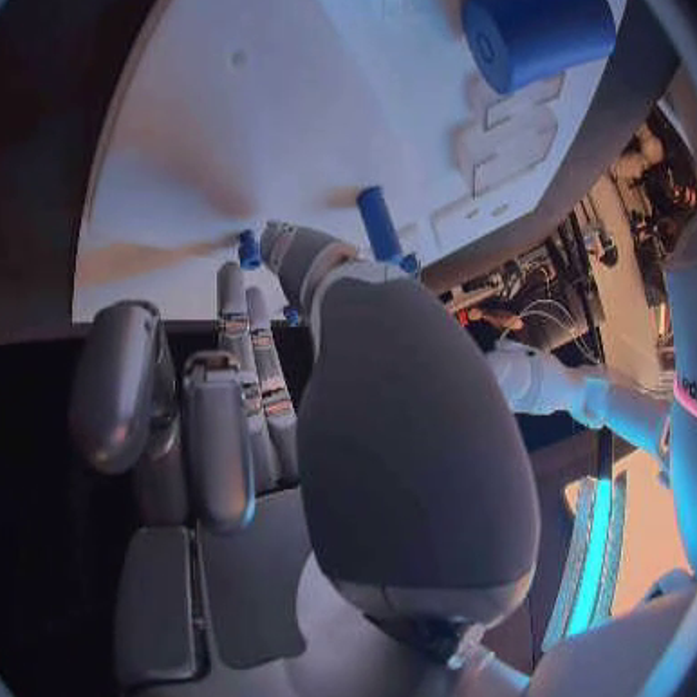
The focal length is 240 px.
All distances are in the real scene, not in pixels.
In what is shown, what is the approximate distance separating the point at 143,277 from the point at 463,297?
176.8 centimetres

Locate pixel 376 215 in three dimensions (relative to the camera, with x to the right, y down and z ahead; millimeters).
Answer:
(16, -59, 128)

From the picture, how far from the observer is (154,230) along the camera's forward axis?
0.093m

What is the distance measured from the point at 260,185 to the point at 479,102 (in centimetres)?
12.4

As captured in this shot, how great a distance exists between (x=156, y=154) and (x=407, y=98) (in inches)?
4.38

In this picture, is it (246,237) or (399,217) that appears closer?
(246,237)

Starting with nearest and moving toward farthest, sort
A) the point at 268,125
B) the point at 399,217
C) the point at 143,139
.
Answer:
1. the point at 143,139
2. the point at 268,125
3. the point at 399,217

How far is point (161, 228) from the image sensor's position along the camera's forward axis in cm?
9.4

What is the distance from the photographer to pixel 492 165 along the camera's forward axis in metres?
0.128

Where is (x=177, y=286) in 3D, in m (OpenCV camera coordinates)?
(-0.124, -0.037, 0.147)

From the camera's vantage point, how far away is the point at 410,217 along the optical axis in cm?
20.1

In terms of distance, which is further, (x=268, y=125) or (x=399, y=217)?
(x=399, y=217)

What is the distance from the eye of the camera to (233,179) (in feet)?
0.311

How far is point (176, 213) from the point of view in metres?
0.092

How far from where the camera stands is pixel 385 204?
0.432 feet

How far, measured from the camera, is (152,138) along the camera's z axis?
0.184 ft

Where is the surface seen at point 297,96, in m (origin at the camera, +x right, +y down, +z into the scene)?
(-0.018, -0.078, 0.073)

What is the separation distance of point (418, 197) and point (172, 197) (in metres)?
0.170

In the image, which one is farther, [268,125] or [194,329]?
[194,329]

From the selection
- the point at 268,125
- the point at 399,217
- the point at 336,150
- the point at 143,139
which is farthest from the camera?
the point at 399,217

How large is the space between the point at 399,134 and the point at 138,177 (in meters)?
0.128

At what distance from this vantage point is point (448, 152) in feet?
0.444

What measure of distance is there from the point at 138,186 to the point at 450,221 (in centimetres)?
24.8
